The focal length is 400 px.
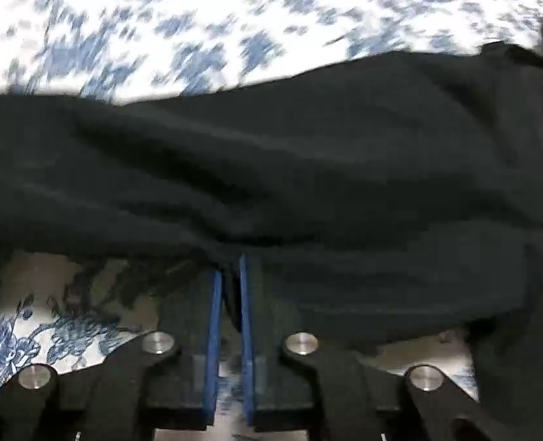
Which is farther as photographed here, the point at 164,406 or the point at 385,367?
the point at 385,367

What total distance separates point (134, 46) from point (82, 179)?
5.81 inches

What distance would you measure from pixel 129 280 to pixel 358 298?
88 mm

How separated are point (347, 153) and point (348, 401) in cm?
9.3

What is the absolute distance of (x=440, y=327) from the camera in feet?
0.447

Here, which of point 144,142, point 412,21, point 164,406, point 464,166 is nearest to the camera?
point 164,406

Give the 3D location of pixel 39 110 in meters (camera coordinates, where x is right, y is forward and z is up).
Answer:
(-0.090, 0.133, 0.041)

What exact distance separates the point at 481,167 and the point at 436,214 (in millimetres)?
33

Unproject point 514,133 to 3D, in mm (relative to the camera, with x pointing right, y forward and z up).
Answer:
(139, 193, 44)

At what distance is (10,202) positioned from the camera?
0.115 metres

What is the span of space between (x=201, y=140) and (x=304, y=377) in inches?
3.33

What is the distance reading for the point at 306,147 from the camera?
140 mm

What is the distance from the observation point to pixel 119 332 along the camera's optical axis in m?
0.140

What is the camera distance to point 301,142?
0.468 ft

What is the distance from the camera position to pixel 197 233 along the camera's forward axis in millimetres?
129

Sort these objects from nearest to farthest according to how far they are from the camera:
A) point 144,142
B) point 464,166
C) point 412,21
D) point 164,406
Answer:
1. point 164,406
2. point 144,142
3. point 464,166
4. point 412,21

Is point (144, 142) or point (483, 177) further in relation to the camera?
point (483, 177)

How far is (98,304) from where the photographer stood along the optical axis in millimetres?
145

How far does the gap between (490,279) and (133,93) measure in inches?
7.95

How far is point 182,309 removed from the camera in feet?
0.314

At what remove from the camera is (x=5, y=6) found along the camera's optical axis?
25.6cm

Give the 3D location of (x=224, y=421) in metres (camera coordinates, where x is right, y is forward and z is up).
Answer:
(-0.015, 0.127, -0.071)

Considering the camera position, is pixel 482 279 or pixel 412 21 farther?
pixel 412 21
